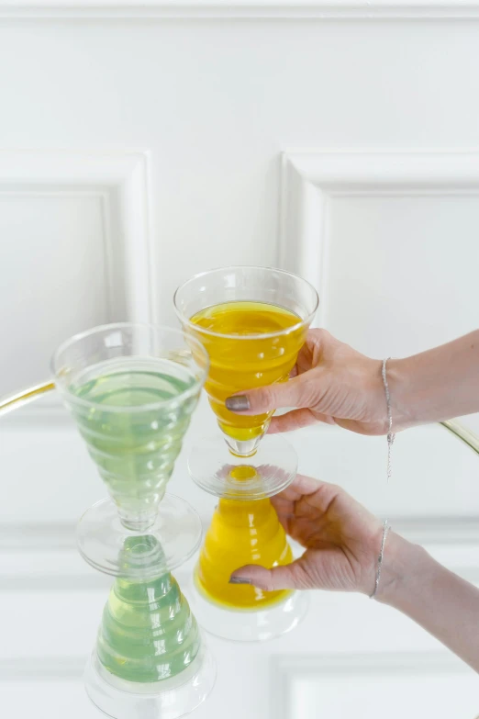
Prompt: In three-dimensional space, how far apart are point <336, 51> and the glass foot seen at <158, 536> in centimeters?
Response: 36

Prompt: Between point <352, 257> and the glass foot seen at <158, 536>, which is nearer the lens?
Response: glass foot seen at <158, 536>

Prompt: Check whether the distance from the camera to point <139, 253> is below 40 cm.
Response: No.

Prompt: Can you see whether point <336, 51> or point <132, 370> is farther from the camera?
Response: point <336, 51>

